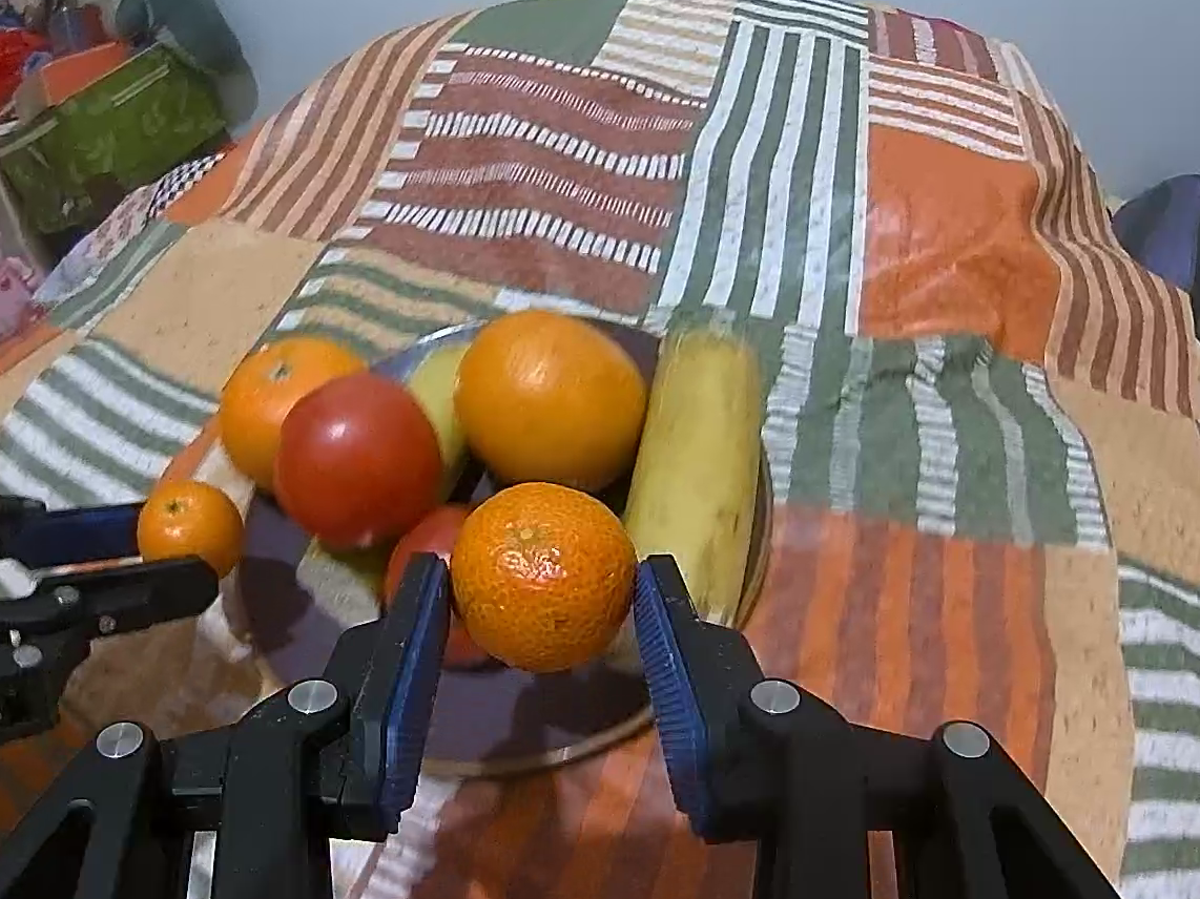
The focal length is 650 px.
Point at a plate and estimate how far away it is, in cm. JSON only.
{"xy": [499, 719], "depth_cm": 17.4}
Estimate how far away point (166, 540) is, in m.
0.168
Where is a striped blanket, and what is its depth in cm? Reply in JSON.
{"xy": [1007, 535], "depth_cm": 18.6}
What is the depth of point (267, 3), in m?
1.174
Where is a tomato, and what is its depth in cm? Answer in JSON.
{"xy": [358, 467], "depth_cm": 17.1}
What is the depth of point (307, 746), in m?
0.066
